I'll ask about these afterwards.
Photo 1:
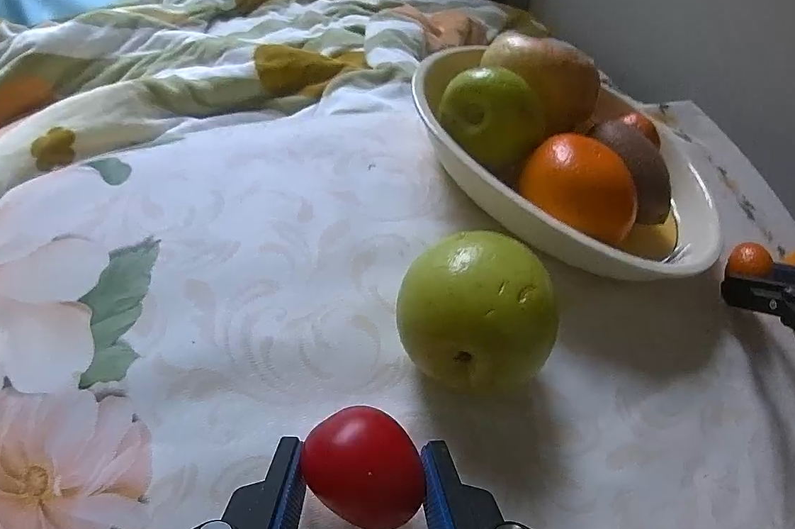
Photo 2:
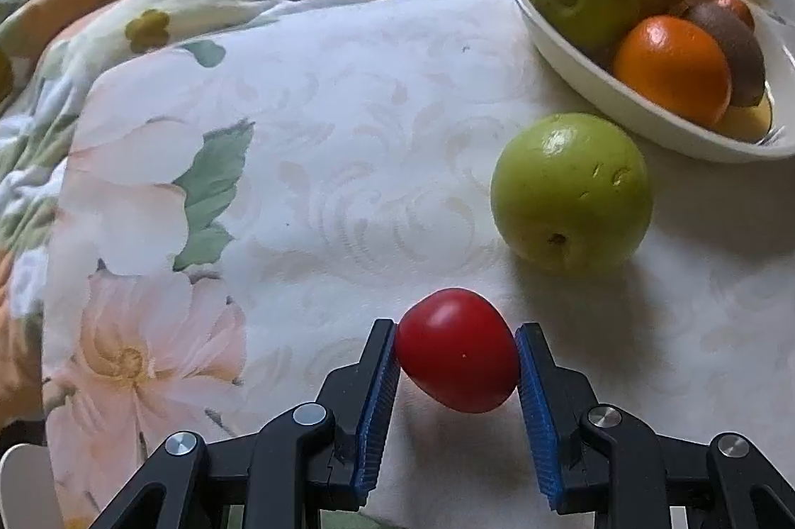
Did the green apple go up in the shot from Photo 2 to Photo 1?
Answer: no
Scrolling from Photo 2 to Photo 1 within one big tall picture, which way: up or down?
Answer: up
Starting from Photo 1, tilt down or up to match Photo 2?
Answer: down
